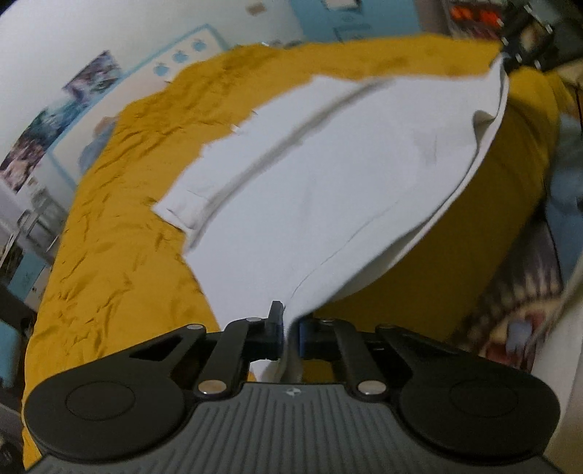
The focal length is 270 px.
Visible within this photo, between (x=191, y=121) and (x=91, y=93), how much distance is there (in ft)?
4.197

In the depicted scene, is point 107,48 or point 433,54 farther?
point 107,48

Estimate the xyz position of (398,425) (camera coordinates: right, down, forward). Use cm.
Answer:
(2.4, 4.1, 4.7)

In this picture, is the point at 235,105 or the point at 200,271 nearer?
the point at 200,271

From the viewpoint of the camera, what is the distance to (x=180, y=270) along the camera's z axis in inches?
13.57

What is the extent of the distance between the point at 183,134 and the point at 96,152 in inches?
31.67

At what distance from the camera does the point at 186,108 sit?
120.9 centimetres

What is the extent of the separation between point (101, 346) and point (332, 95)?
645 mm

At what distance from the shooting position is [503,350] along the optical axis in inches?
8.26

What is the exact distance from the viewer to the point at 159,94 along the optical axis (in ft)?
4.320

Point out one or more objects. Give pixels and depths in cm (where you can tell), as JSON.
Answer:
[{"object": "white garment", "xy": [328, 182]}, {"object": "mustard-yellow bedcover", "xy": [120, 237], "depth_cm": 53.5}, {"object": "patterned blanket", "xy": [517, 291], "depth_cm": 23.8}]

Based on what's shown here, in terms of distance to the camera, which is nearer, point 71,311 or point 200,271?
point 200,271

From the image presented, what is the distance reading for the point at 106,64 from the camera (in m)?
1.302

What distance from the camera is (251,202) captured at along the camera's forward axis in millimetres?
355

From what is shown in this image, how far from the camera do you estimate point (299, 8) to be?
5.747ft

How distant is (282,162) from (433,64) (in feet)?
1.429

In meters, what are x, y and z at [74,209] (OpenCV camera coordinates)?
(-0.914, -0.139, 0.860)

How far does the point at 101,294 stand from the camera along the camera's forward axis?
421 mm
